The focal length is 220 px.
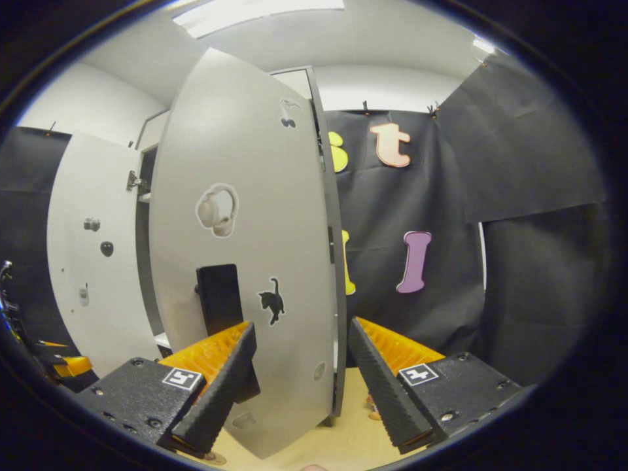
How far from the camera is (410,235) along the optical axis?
743 millimetres

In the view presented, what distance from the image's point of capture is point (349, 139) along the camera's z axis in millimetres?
823

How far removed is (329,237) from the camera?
0.320 m

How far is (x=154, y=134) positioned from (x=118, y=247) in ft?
1.185

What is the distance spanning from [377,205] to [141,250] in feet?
2.600

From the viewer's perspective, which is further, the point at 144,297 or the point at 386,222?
the point at 386,222

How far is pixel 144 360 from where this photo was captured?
2.24 inches

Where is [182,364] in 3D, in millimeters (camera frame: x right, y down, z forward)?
(-67, 77, 72)

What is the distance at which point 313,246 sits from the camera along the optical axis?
286mm

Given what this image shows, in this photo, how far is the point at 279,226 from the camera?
0.778 feet

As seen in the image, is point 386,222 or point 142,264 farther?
point 386,222

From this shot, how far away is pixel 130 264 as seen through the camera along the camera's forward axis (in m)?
0.338

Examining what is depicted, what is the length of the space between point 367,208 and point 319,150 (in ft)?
1.611

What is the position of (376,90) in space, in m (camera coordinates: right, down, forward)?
(0.378, -0.926, 0.866)

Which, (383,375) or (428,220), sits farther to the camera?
(428,220)

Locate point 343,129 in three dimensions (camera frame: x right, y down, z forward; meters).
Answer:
(0.147, -0.552, 0.836)

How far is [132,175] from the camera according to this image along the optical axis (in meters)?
0.352

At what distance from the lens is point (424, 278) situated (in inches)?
28.64

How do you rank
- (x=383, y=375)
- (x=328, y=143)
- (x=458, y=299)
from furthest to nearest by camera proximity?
1. (x=458, y=299)
2. (x=328, y=143)
3. (x=383, y=375)

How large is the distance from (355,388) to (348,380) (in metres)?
0.054

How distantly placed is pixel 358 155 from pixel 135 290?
3.055 ft

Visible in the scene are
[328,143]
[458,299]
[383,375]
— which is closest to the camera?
[383,375]

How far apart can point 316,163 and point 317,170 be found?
0.048 feet
